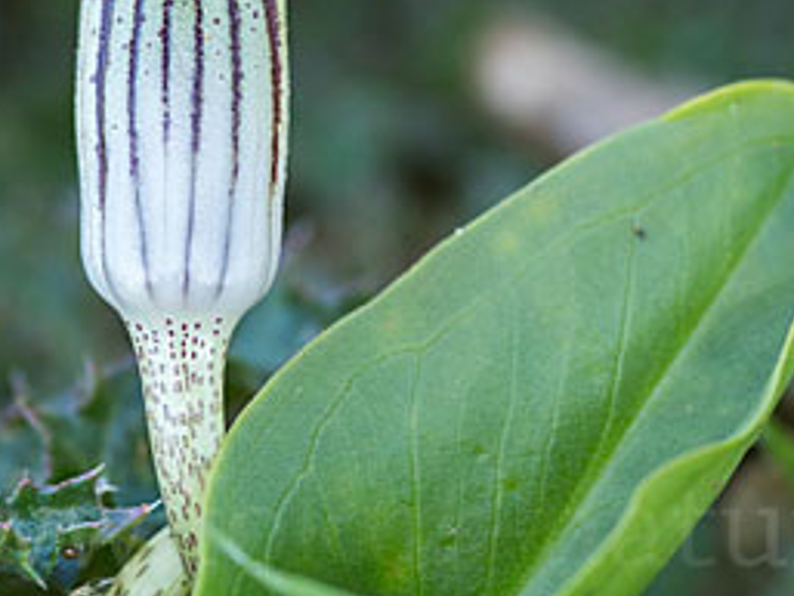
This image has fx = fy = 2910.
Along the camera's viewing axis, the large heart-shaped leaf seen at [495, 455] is 6.8 in out.
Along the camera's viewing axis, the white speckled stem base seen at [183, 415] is 7.1 in out.
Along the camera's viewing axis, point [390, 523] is 6.7 in out.
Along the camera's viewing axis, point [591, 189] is 6.8 in out.
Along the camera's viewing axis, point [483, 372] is 6.7 in out.
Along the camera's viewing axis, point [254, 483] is 6.6 in out.
